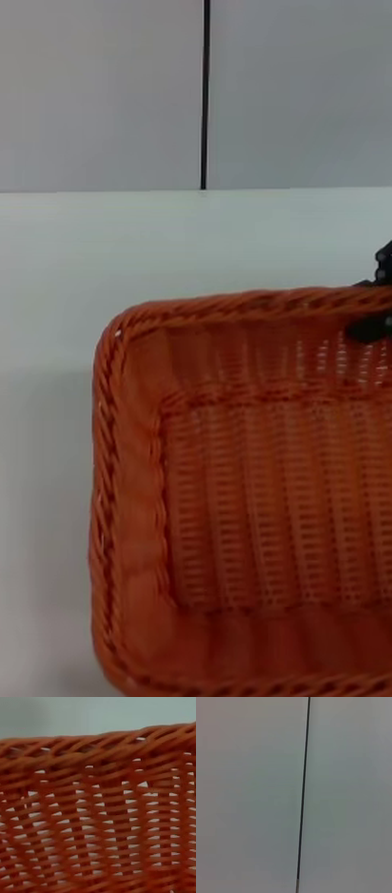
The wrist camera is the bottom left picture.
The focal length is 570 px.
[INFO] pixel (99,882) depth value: 36.2 cm
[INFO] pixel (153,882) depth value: 36.7 cm
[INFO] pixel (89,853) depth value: 34.6 cm
